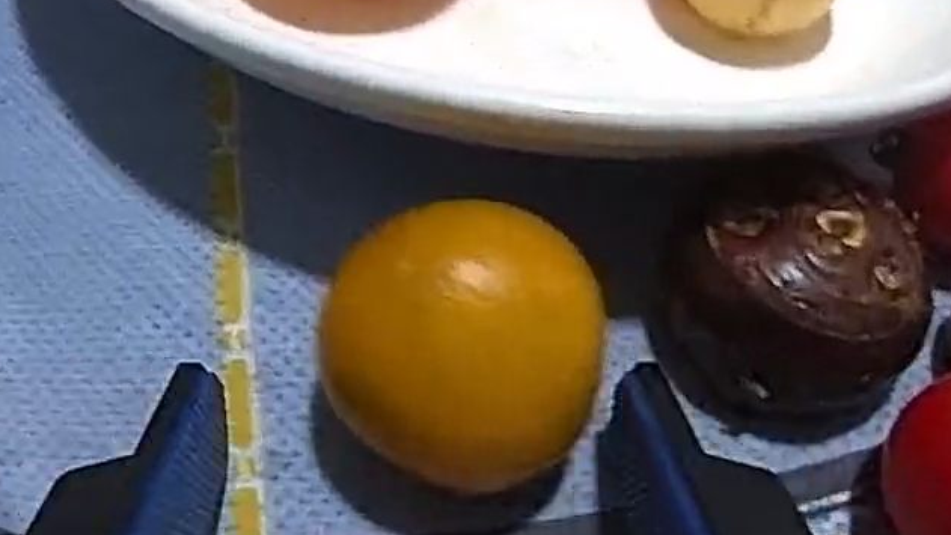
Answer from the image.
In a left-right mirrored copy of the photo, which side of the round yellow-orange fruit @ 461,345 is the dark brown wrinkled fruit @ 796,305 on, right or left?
left

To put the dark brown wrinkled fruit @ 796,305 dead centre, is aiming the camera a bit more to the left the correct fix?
no

